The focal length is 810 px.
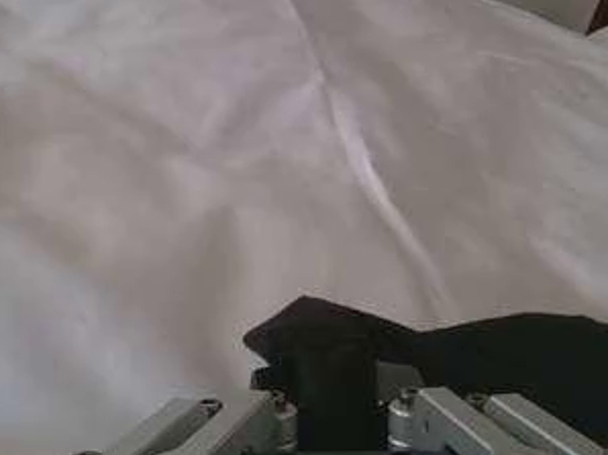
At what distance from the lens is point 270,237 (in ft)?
1.032

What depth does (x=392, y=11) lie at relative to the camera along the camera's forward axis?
0.861 m

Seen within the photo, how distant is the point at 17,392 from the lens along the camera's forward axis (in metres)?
0.216

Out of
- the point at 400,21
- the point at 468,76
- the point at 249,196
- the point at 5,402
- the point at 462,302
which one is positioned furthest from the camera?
the point at 400,21

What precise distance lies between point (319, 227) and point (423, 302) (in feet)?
0.195

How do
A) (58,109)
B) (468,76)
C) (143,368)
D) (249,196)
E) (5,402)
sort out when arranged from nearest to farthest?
(5,402)
(143,368)
(249,196)
(58,109)
(468,76)

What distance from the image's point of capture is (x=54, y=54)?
47.8 cm

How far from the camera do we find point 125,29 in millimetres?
541

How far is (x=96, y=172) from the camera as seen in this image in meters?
0.335

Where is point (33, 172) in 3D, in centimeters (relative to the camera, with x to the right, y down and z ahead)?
(-10.7, -2.2, 31.8)

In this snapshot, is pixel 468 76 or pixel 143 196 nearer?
pixel 143 196

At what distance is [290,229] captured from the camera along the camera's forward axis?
1.068ft

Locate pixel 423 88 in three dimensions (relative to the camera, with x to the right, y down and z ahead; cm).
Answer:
(9.2, -10.7, 61.8)

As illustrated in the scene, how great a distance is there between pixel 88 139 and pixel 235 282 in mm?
128

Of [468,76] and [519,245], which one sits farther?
[468,76]

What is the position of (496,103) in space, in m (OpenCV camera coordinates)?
(0.154, -0.100, 0.646)

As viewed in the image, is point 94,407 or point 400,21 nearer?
point 94,407

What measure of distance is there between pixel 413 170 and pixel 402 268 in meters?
0.130

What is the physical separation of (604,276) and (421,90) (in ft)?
0.828

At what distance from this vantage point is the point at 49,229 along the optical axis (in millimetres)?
282

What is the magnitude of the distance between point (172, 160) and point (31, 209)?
91 mm

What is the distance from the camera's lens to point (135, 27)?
1.802 ft

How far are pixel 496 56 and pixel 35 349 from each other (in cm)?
65.6
